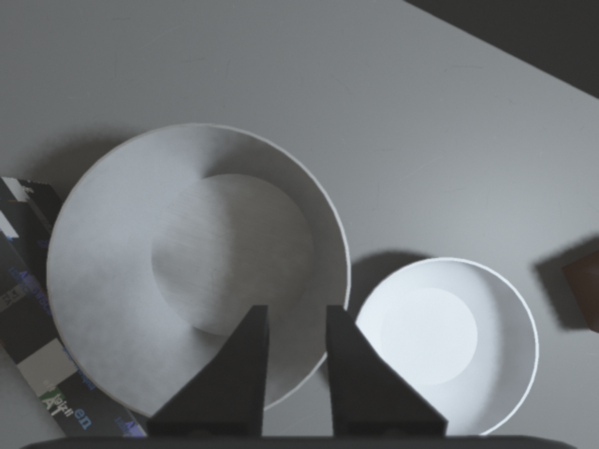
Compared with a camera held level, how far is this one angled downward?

about 89 deg

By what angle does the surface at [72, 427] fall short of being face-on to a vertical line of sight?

about 0 deg

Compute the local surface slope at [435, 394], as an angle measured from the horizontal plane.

about 34 deg

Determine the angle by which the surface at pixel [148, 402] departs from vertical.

about 0 deg

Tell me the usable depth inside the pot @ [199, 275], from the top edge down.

about 95 mm

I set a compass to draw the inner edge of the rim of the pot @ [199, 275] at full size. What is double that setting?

about 136 mm

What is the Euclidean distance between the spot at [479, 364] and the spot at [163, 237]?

about 238 mm

